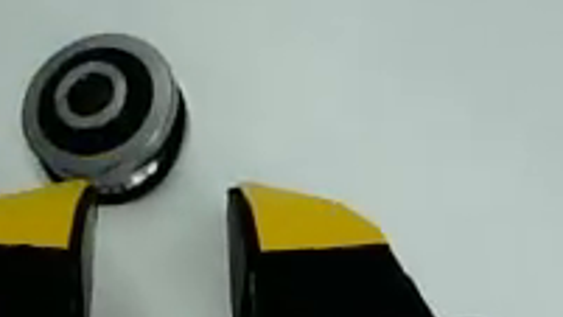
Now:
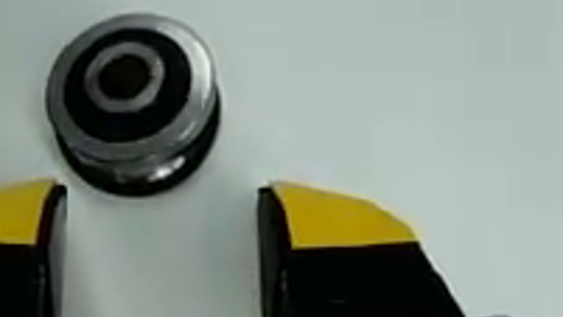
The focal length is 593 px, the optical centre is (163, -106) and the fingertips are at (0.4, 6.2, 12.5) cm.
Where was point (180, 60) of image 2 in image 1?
[142, 75]
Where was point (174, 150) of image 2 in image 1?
[144, 158]
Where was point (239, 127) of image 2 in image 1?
[208, 131]
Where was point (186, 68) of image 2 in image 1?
[148, 82]
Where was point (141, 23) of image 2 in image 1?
[106, 43]
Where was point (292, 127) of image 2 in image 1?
[263, 127]
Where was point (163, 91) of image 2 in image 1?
[127, 105]
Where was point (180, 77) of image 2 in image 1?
[143, 91]
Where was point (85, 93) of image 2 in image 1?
[55, 113]
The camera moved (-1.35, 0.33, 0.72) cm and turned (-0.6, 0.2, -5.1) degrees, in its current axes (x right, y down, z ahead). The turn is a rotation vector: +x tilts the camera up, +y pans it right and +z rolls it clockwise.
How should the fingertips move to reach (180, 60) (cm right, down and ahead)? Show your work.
Match in image 1: (142, 75)
Lens distortion: small
Corrected for the turn = (142, 75) rotated by (0.6, -0.2, 5.1) degrees = (124, 66)
Disparity in x = 124 − 180 = -56 px
Pixels from centre = 124 − 163 = -39 px
Depth = (focal length × move right − pixels from centre × move ahead) ÷ disparity = (593 × (-1.35) − (-39) × 0.72) ÷ (-56) = (-800.55 − (-28.08)) ÷ (-56) = -772.47 ÷ (-56) = 13.8 cm
Right of the camera = (x − centre x) × depth ÷ focal length = (180 − 163) × 13.8 ÷ 593 = 0.4 cm
Down from the camera = (y − centre y) × depth ÷ focal length = (60 − (-106)) × 13.8 ÷ 593 = 3.9 cm
From the fingertips = (right, down, depth) − fingertips = (0.4, 3.9, 13.8) − (0.4, 6.2, 12.5) = (0.0, -2.3, 1.3) cm
Would the fingertips close on that exact spot? no
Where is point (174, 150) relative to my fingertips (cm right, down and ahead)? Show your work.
Match in image 1: (144, 158)
Lens distortion: too large to triangulate
Estimated depth ≈ 12.5 cm
Right of the camera ≈ 0.2 cm
Down from the camera ≈ 5.8 cm
From the fingertips = (right, down, depth) − fingertips = (0.2, 5.8, 12.5) − (0.4, 6.2, 12.5) = (-0.2, -0.4, 0.0) cm
Would the fingertips close on that exact spot? yes
